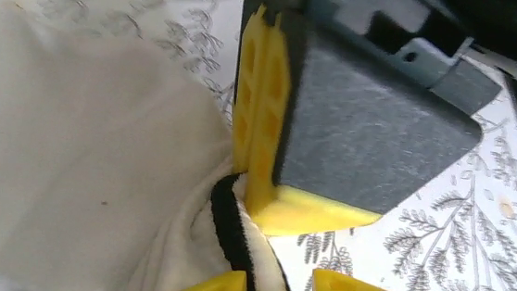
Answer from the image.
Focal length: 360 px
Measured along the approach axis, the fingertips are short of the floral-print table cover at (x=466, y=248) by 0.07m.
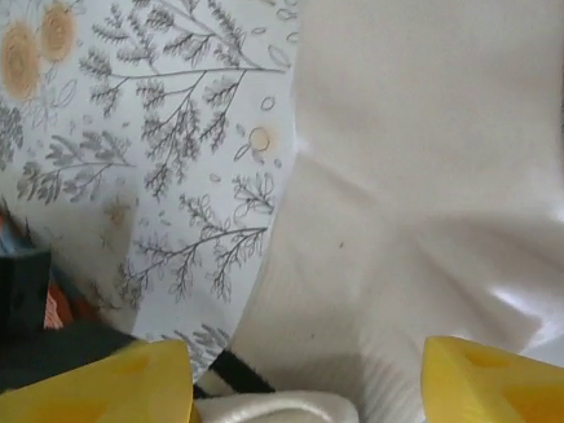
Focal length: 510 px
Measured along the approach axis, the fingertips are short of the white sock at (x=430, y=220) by 0.06m.
